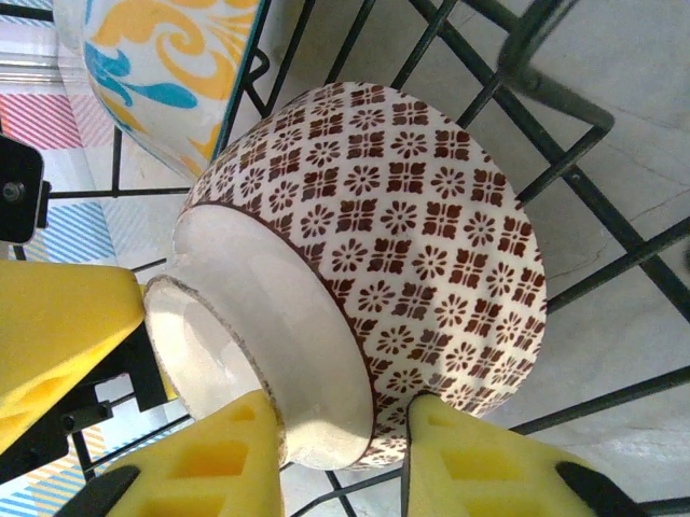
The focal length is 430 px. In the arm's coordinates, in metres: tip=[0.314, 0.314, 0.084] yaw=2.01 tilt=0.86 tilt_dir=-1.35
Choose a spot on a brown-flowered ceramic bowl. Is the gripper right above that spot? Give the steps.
Brown-flowered ceramic bowl: at (356, 271)
Spot straight below the gripper: (346, 419)
Error right in the image ≈ 0.003 m
Error up in the image ≈ 0.035 m
Image right, in the arm's axes = (cos(yaw), sin(yaw)) = (cos(2.01), sin(2.01)) = (-0.425, 0.905)
Image up, in the arm's axes = (-sin(yaw), cos(yaw)) = (-0.905, -0.425)
Move = error right × image right + error up × image up = 0.003 × (-0.425, 0.905) + 0.035 × (-0.905, -0.425) = (-0.033, -0.012) m
Goal = tip + move = (0.314, 0.314) + (-0.033, -0.012) = (0.281, 0.302) m
Length of the move = √((-0.033)² + (-0.012)²) = 0.035 m
Lined up (within 0.02 m)? 0.035 ≥ 0.02, so no
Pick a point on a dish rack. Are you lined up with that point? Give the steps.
Dish rack: at (528, 31)
Spot straight below the gripper: (346, 419)
Error right in the image ≈ 0.036 m
Error up in the image ≈ 0.069 m
Image right, in the arm's axes = (cos(yaw), sin(yaw)) = (cos(2.01), sin(2.01)) = (-0.425, 0.905)
Image up, in the arm's axes = (-sin(yaw), cos(yaw)) = (-0.905, -0.425)
Move = error right × image right + error up × image up = 0.036 × (-0.425, 0.905) + 0.069 × (-0.905, -0.425) = (-0.078, 0.003) m
Goal = tip + move = (0.314, 0.314) + (-0.078, 0.003) = (0.236, 0.317) m
Length of the move = √((-0.078)² + 0.003²) = 0.078 m
Lined up (within 0.02 m)? 0.078 ≥ 0.02, so no
